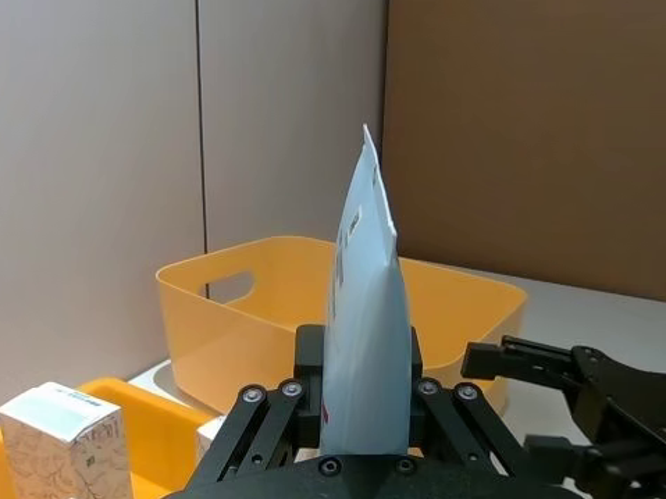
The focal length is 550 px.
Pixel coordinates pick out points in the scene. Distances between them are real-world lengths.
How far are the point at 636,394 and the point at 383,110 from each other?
767 millimetres

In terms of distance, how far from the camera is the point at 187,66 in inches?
21.49

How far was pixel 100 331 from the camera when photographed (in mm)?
511

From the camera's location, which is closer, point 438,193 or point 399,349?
point 399,349

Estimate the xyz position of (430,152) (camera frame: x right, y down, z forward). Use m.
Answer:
(0.158, -0.158, 0.885)

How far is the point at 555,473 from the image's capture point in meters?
0.223

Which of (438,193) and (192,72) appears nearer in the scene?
(192,72)

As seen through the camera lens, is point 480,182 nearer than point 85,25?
No

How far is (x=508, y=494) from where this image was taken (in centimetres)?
12.9

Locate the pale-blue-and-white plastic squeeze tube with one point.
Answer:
(366, 252)

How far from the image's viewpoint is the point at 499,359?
0.301m

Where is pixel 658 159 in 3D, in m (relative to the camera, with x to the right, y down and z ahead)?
(0.429, -0.119, 0.711)

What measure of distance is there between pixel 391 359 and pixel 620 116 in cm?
72.5

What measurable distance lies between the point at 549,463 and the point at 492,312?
292 mm

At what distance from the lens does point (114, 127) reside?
19.03 inches

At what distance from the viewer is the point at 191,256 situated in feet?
1.972

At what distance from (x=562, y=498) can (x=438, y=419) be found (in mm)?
36

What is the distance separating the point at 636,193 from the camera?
73.7 centimetres
